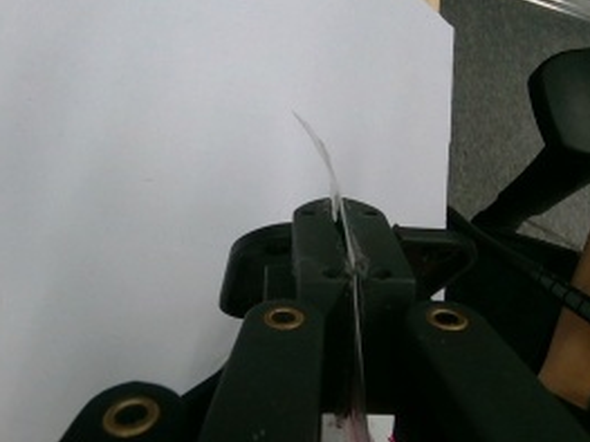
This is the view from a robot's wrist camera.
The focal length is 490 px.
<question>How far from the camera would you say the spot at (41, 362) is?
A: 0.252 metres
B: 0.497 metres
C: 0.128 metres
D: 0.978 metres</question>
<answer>A: 0.252 metres</answer>
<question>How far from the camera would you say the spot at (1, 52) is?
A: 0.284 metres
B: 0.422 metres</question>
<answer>A: 0.284 metres</answer>
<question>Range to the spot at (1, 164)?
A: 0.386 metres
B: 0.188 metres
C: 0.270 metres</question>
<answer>C: 0.270 metres</answer>
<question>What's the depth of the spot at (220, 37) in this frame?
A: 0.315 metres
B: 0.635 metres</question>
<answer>A: 0.315 metres</answer>
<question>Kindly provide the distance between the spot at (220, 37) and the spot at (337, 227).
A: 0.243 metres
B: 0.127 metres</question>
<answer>A: 0.243 metres</answer>
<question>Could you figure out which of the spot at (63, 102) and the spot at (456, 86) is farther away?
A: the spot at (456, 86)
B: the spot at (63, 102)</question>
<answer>A: the spot at (456, 86)</answer>
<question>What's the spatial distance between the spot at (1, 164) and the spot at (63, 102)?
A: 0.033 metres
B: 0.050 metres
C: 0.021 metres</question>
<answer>B: 0.050 metres</answer>
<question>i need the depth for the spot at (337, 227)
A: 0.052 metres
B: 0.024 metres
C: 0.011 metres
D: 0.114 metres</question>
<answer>D: 0.114 metres</answer>
